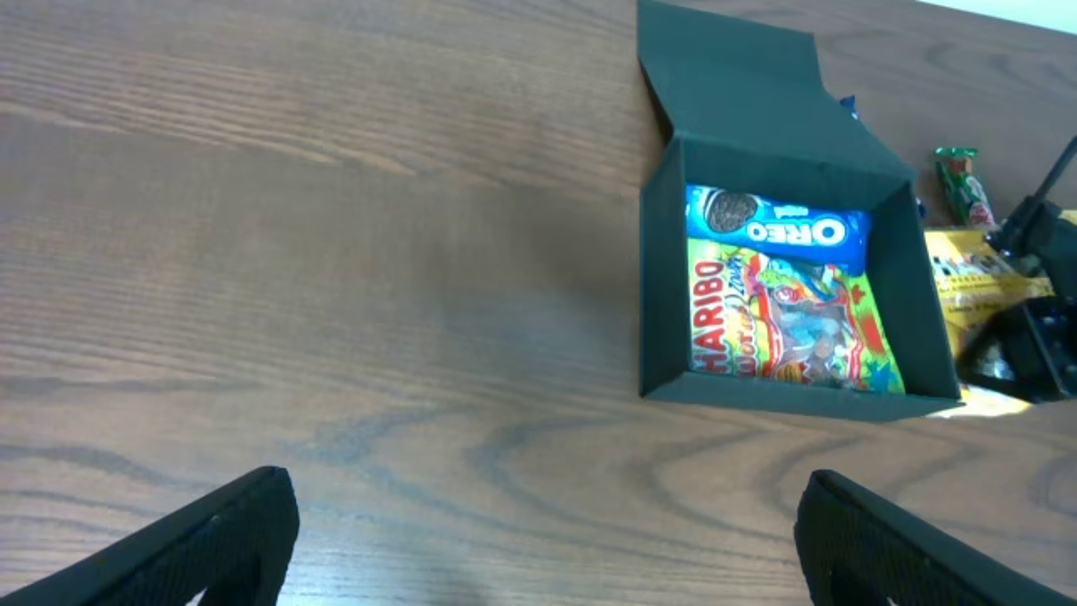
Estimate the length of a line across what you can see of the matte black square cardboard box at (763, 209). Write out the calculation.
Real size ≈ 20.5 cm
Opposite edges: (641, 211), (916, 208)
Size in pixels = √((916 - 641)² + (211 - 208)²) = 275 px
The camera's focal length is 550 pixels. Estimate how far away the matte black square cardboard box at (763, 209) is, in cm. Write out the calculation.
Distance = focal length × real size / size in pixels = 550 × 20.5 / 275 = 41.0 cm
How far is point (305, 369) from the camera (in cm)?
37.0
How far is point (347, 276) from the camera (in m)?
0.399
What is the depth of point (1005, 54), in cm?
63.0
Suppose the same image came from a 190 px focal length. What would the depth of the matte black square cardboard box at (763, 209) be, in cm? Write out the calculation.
Distance = focal length × real size / size in pixels = 190 × 20.5 / 275 = 14.2 cm
